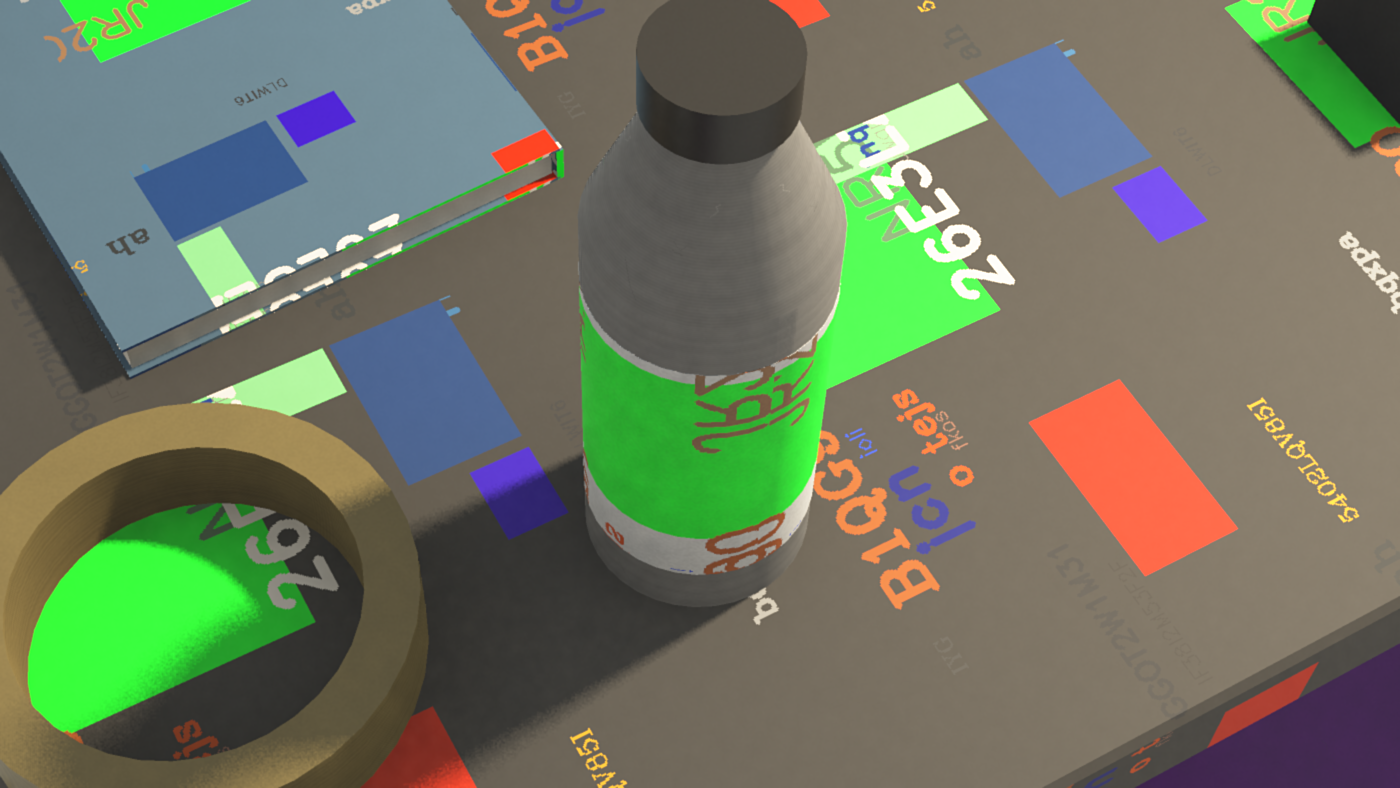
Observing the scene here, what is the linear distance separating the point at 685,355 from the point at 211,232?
0.564 feet

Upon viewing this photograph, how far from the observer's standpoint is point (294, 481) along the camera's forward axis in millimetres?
495

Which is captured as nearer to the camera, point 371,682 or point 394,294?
point 371,682

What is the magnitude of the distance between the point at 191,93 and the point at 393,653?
0.178m

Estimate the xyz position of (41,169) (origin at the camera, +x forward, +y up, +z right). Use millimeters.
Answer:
(552, 56, -164)

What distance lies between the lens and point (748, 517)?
0.472m

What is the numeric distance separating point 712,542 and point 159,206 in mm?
171

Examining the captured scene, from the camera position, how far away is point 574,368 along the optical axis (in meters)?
0.537

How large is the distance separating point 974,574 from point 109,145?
0.240 meters

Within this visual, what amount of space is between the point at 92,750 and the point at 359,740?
5.4cm

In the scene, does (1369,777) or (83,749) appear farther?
(1369,777)

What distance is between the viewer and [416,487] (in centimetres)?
51.7

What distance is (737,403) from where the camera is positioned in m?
0.434

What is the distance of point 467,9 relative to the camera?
60.2cm

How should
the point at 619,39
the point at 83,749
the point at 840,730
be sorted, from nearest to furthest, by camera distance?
1. the point at 83,749
2. the point at 840,730
3. the point at 619,39

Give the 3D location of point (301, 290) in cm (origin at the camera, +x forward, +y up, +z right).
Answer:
(54.7, 2.6, -9.8)

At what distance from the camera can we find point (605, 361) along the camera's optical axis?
0.438 m

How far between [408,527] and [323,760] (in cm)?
5.7

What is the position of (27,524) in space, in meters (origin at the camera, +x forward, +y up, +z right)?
(0.481, -0.028, -0.146)

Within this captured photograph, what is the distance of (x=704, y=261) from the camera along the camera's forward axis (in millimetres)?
404

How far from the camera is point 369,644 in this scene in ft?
1.532

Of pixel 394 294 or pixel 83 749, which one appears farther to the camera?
pixel 394 294

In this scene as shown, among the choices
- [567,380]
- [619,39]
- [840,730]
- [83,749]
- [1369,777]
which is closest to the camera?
[83,749]
